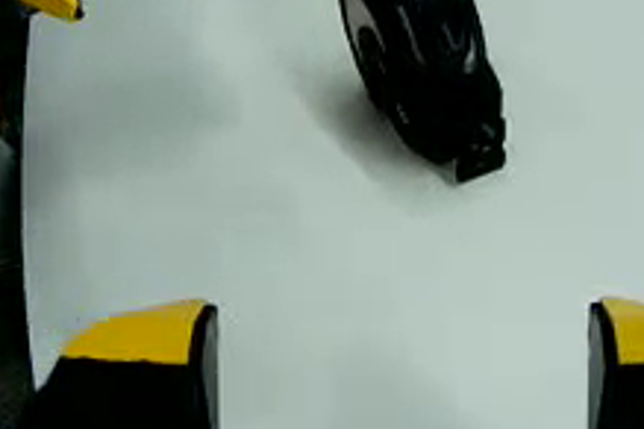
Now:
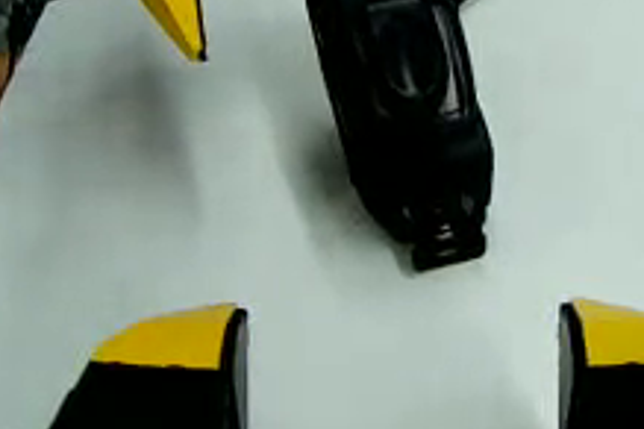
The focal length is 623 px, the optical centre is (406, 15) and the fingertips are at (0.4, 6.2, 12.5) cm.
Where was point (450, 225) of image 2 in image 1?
[480, 146]
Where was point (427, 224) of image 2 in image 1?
[463, 147]
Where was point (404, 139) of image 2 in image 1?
[444, 86]
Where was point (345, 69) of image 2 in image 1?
[397, 39]
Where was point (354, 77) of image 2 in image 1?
[406, 44]
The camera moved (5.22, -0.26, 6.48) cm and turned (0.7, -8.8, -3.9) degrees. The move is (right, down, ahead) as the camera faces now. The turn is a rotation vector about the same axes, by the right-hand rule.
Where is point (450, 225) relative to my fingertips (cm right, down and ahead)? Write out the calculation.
Match in image 1: (480, 146)
Lens distortion: small
Without the rotation = (480, 146) rotated by (-0.7, 8.8, 3.9) degrees = (570, 166)
Disparity in x = 570 - 450 = 120 px
Pixels from centre = 570 - 406 = 164 px
Depth = (focal length × move right - pixels from centre × move ahead) / disparity = (623 × 5.22 - 164 × 6.48) / 120 = (3252.06 - 1062.72) / 120 = 2189.34 / 120 = 18.2 cm
Right of the camera ≈ 1.3 cm
Down from the camera ≈ 6.4 cm
From the fingertips = (right, down, depth) - fingertips = (1.3, 6.4, 18.2) - (0.4, 6.2, 12.5) = (0.9, 0.2, 5.7) cm
Would the fingertips close on that exact spot? no
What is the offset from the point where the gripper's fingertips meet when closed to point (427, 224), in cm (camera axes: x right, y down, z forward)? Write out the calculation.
Match in image 1: (463, 147)
Lens distortion: small
Without the rotation = (463, 147) rotated by (-0.7, 8.8, 3.9) degrees = (552, 165)
Disparity in x = 552 - 427 = 125 px
Pixels from centre = 552 - 406 = 146 px
Depth = (focal length × move right - pixels from centre × move ahead) / disparity = (623 × 5.22 - 146 × 6.48) / 125 = (3252.06 - 946.08) / 125 = 2305.98 / 125 = 18.4 cm
Right of the camera ≈ 0.7 cm
Down from the camera ≈ 6.4 cm
From the fingertips = (right, down, depth) - fingertips = (0.7, 6.4, 18.4) - (0.4, 6.2, 12.5) = (0.3, 0.2, 5.9) cm
Would the fingertips close on that exact spot? no
